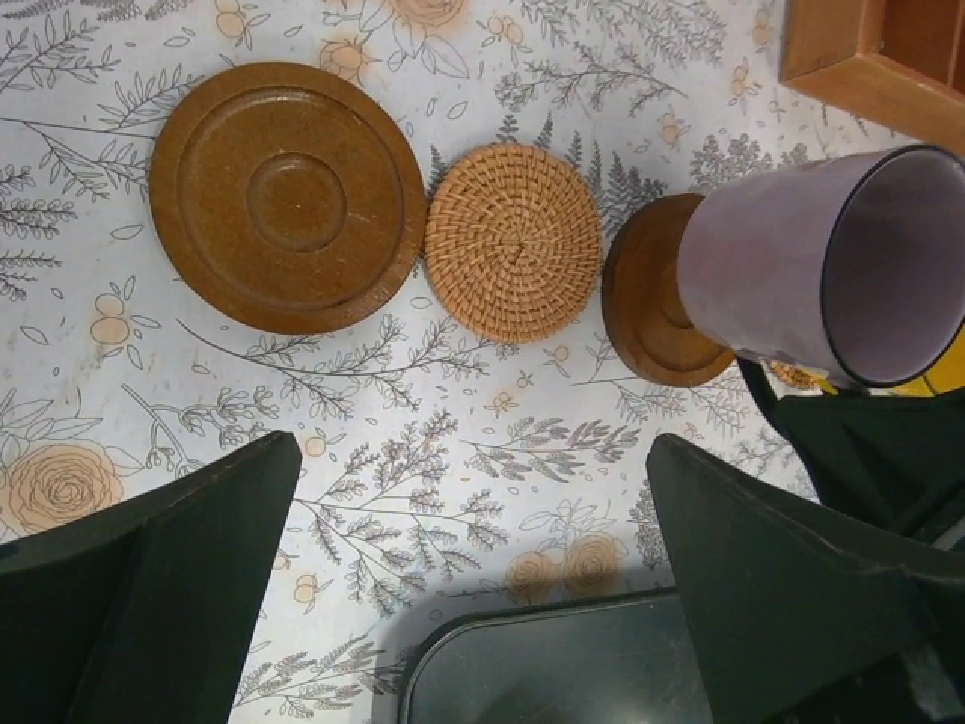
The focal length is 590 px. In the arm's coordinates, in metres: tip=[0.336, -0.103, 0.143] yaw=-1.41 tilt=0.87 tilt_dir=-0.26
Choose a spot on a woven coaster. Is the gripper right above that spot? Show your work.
Woven coaster: pixel (514, 233)
Where the gripper would land: (348, 384)
Error right in the picture ≈ 0.080 m
Error up in the picture ≈ 0.071 m
Picture right, in the arm's axes = (cos(yaw), sin(yaw)) = (cos(-1.41), sin(-1.41)) = (0.160, -0.987)
Picture up, in the arm's axes = (-sin(yaw), cos(yaw)) = (0.987, 0.160)
Move = error right · picture right + error up · picture up = 0.080 · (0.160, -0.987) + 0.071 · (0.987, 0.160) = (0.083, -0.068) m
Target = tip + move = (0.336, -0.103) + (0.083, -0.068) = (0.419, -0.171) m
Length of the move = √(0.083² + (-0.068)²) = 0.107 m
Lined up (within 0.02 m)? 0.107 ≥ 0.02, so no
